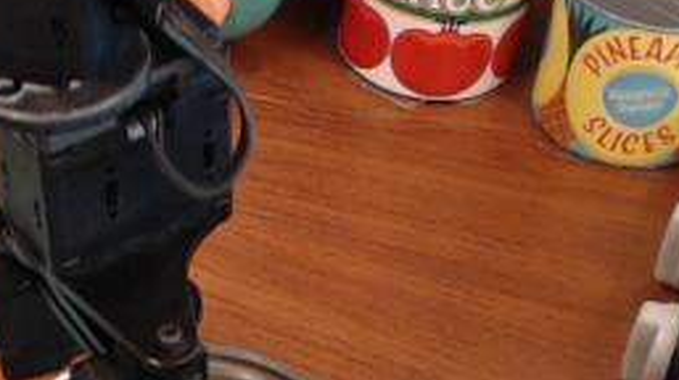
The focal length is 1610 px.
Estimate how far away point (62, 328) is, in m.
0.421
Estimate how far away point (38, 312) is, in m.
0.413
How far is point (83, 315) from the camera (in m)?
0.370
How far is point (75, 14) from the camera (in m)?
0.312
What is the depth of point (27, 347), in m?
0.419
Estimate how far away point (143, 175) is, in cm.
34.9
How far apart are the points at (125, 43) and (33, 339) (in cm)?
10.7
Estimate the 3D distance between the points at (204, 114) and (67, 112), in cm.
3.8
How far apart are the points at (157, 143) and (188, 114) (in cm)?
0.9
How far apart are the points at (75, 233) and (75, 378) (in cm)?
3.3
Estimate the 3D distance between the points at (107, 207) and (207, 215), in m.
0.027
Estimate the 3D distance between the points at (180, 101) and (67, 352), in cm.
10.5
